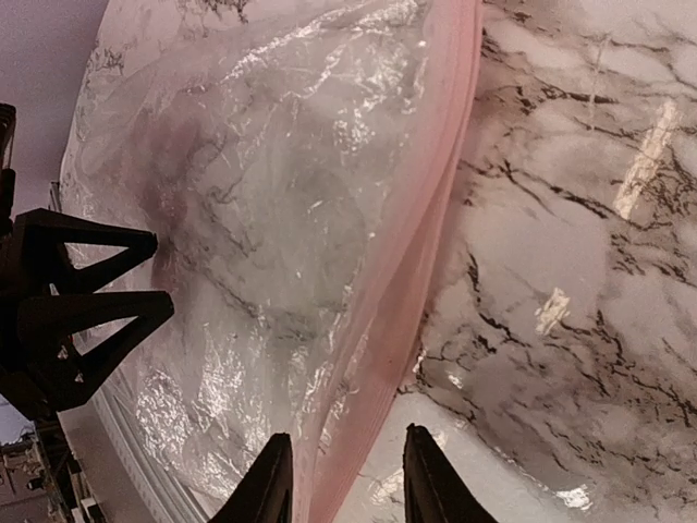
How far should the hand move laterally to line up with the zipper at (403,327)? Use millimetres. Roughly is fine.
right: 19mm

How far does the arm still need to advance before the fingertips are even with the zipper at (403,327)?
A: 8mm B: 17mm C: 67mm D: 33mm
D

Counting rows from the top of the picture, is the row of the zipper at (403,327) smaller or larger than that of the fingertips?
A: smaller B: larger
A

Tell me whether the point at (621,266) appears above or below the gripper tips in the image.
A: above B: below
A

